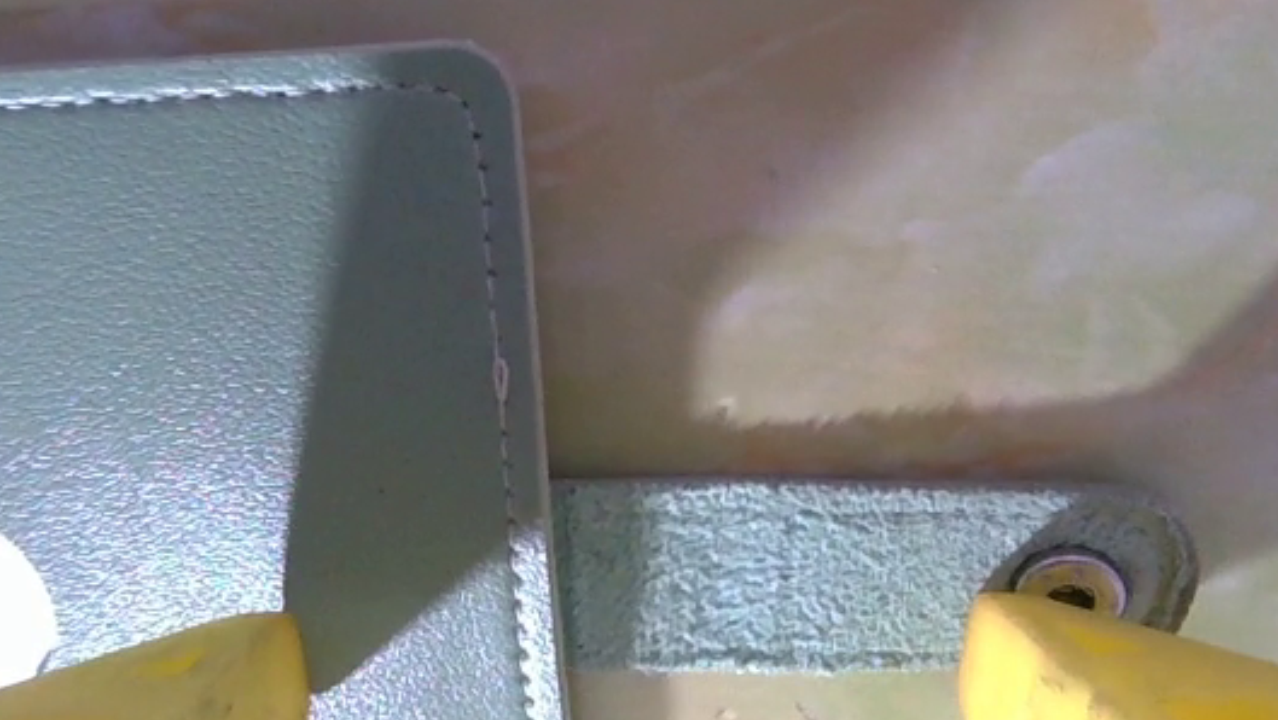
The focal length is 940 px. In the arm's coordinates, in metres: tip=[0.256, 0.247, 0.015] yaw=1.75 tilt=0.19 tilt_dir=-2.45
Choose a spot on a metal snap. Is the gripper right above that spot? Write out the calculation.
Metal snap: at (1083, 578)
Where the gripper would land: (638, 625)
Offset right in the picture ≈ 0.043 m
Offset up in the picture ≈ 0.006 m
Picture right, in the arm's axes = (cos(yaw), sin(yaw)) = (cos(1.75), sin(1.75)) = (-0.178, 0.984)
Picture up, in the arm's axes = (-sin(yaw), cos(yaw)) = (-0.984, -0.178)
Move = offset right * picture right + offset up * picture up = 0.043 * (-0.178, 0.984) + 0.006 * (-0.984, -0.178) = (-0.014, 0.041) m
Target = tip + move = (0.256, 0.247) + (-0.014, 0.041) = (0.242, 0.288) m
Distance to move = sqrt((-0.014)^2 + 0.041^2) = 0.043 m
Lined up (within 0.02 m)? 0.043 >= 0.02, so no
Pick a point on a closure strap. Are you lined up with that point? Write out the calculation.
Closure strap: at (805, 573)
Where the gripper would land: (638, 625)
Offset right in the picture ≈ 0.017 m
Offset up in the picture ≈ 0.006 m
Picture right, in the arm's axes = (cos(yaw), sin(yaw)) = (cos(1.75), sin(1.75)) = (-0.178, 0.984)
Picture up, in the arm's axes = (-sin(yaw), cos(yaw)) = (-0.984, -0.178)
Move = offset right * picture right + offset up * picture up = 0.017 * (-0.178, 0.984) + 0.006 * (-0.984, -0.178) = (-0.009, 0.016) m
Target = tip + move = (0.256, 0.247) + (-0.009, 0.016) = (0.247, 0.263) m
Distance to move = sqrt((-0.009)^2 + 0.016^2) = 0.018 m
Lined up (within 0.02 m)? 0.018 < 0.02, so yes
